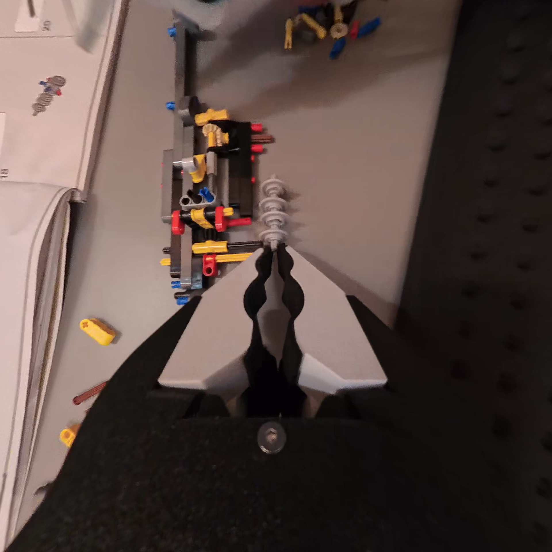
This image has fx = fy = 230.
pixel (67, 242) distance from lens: 0.174 m
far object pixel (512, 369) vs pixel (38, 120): Pixel (38, 120)
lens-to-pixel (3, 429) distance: 0.154 m
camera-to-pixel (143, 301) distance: 0.163 m
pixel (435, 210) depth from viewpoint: 0.139 m
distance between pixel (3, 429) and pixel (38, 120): 0.228 m
